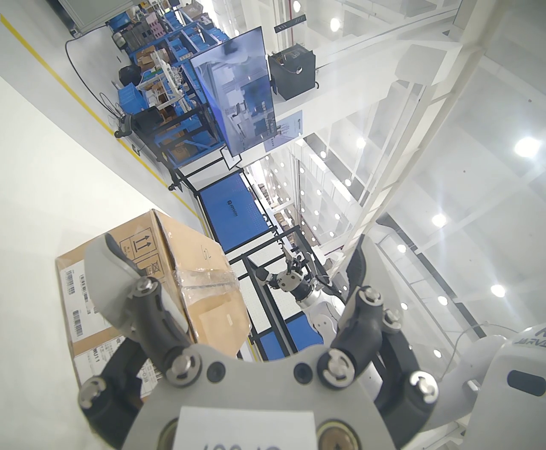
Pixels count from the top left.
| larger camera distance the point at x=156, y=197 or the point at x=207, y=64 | the point at x=156, y=197 |
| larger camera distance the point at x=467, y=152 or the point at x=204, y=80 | the point at x=467, y=152 |
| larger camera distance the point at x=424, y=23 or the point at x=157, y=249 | the point at x=424, y=23 |
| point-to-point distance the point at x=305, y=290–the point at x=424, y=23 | 16 ft |
